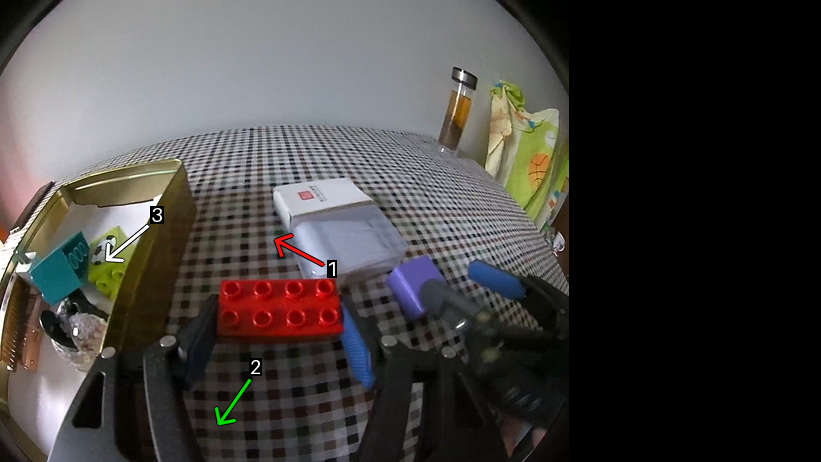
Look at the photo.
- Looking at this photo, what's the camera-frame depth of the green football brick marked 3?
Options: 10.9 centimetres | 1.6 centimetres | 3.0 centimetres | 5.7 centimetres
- 10.9 centimetres
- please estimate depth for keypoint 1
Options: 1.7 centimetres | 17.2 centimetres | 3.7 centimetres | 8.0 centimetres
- 17.2 centimetres
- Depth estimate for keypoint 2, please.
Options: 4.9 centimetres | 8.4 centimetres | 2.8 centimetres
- 8.4 centimetres
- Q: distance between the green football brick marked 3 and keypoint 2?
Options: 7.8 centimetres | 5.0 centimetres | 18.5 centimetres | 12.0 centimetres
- 12.0 centimetres
